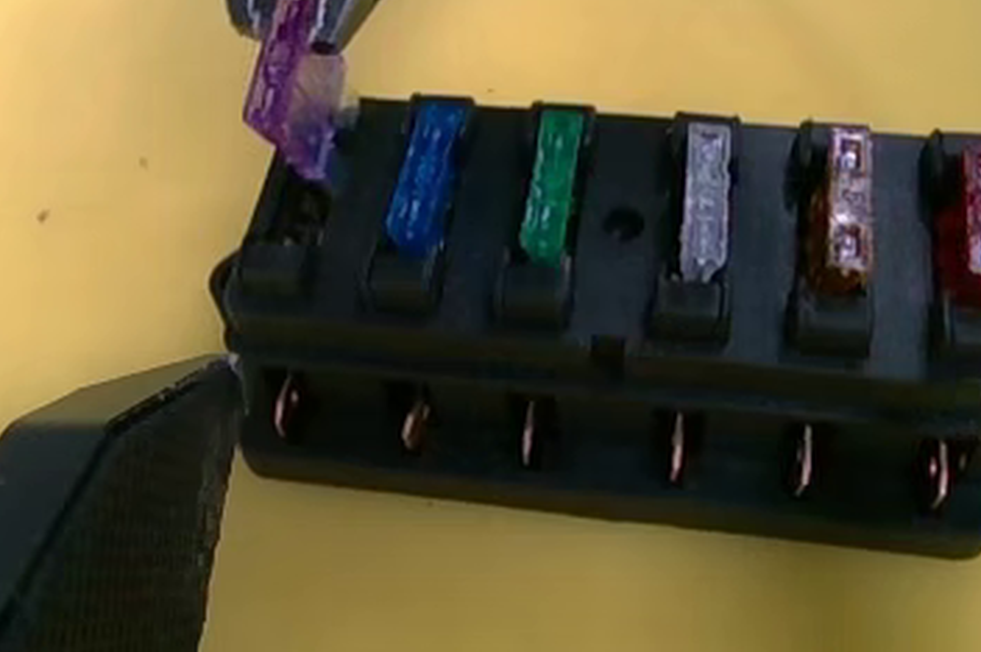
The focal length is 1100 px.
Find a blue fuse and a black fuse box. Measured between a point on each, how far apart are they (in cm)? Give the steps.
Blue fuse: at (427, 174), depth ≈ 12.8 cm
Black fuse box: at (611, 383), depth ≈ 12.3 cm
Offset in the image plane ≈ 3.2 cm
Depth offset = 12.8 − 12.3 = 0.5 cm
Straight-line distance = √(offset in the image plane² + depth offset²) = √(3.2² + 0.5²) = 3.2 cm
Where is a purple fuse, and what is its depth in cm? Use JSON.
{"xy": [296, 84], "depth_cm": 12.0}
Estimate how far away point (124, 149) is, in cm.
17.5
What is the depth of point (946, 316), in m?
0.116
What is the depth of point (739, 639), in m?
0.128
